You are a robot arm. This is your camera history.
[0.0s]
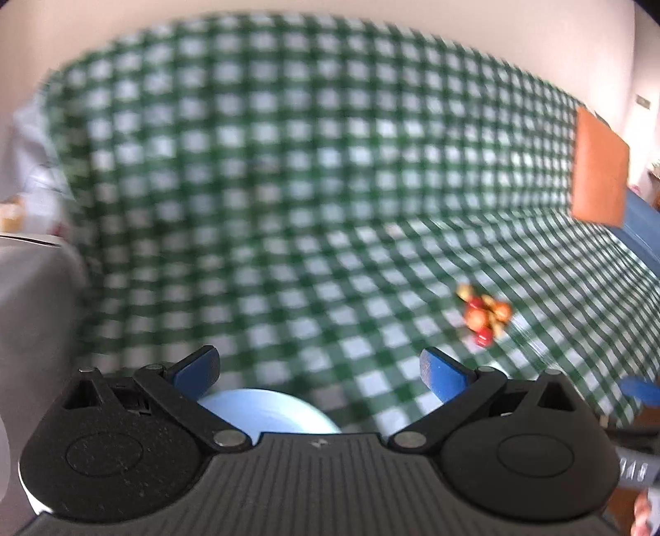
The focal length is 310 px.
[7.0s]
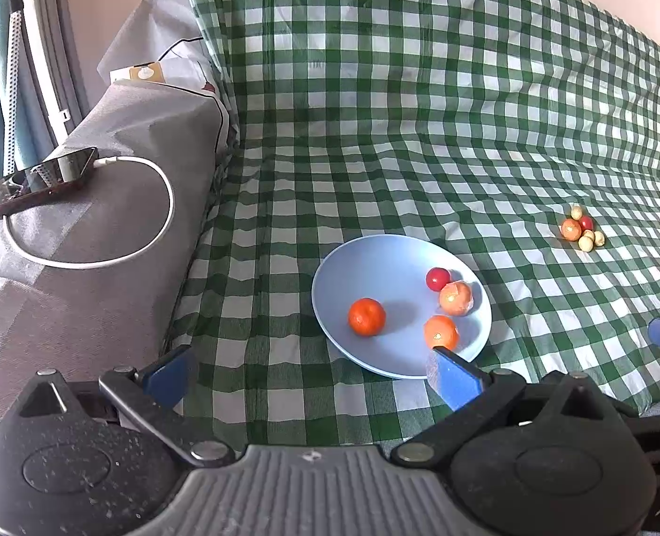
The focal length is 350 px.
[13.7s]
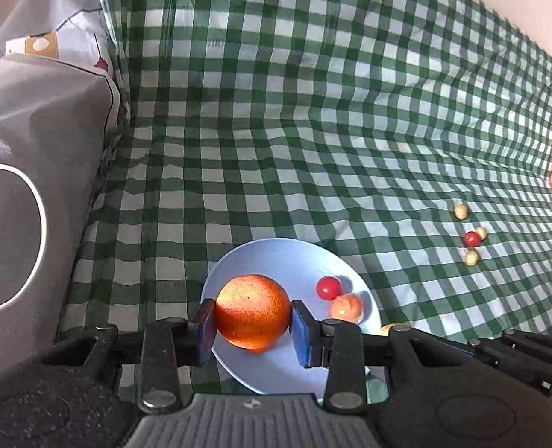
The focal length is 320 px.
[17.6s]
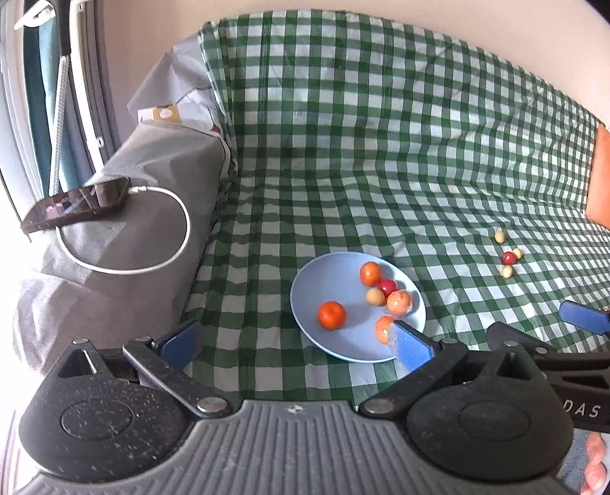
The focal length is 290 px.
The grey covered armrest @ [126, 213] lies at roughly 27 centimeters from the camera.
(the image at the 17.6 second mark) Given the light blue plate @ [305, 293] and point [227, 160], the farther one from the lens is point [227, 160].
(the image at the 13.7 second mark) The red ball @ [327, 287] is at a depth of 34 centimeters.
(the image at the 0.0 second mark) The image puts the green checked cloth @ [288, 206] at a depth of 55 centimeters.
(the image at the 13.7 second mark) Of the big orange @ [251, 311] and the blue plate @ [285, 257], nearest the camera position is the big orange.
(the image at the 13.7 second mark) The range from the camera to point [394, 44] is 55 centimeters.
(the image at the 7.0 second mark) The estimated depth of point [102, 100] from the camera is 36 centimeters.
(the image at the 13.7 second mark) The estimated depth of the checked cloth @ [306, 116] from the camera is 60 centimeters.
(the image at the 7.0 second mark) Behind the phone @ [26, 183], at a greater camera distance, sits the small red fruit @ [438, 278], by 15 centimeters.
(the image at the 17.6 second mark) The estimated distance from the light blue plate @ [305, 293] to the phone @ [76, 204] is 32 centimeters.
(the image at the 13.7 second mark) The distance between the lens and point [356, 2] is 49 centimeters.
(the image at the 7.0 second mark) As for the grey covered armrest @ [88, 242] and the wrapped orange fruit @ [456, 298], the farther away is the wrapped orange fruit.
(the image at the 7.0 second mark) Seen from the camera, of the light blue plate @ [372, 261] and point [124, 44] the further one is point [124, 44].
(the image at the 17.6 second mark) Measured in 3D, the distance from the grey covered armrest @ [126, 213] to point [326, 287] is 29 centimeters.
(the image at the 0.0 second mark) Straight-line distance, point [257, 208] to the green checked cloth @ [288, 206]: 6 centimeters.
